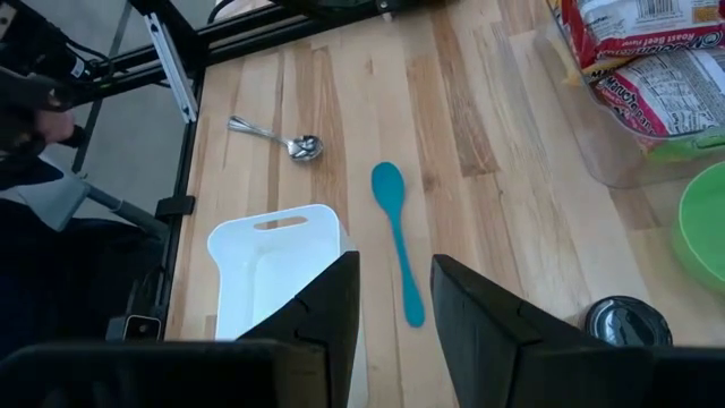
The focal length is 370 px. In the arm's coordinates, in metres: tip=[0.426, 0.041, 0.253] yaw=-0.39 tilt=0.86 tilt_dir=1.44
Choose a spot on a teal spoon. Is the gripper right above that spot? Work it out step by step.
Teal spoon: pixel (389, 185)
Going straight down, the gripper lands at: (454, 348)
Error right in the image ≈ -0.054 m
Error up in the image ≈ 0.170 m
Image right, in the arm's axes = (cos(yaw), sin(yaw)) = (cos(-0.39), sin(-0.39)) = (0.925, -0.380)
Image up, in the arm's axes = (-sin(yaw), cos(yaw)) = (0.380, 0.925)
Move = error right × image right + error up × image up = -0.054 × (0.925, -0.380) + 0.170 × (0.380, 0.925) = (0.015, 0.178) m
Goal = tip + move = (0.426, 0.041) + (0.015, 0.178) = (0.441, 0.219) m
Length of the move = √(0.015² + 0.178²) = 0.179 m
Lined up (within 0.02 m)? 0.179 ≥ 0.02, so no
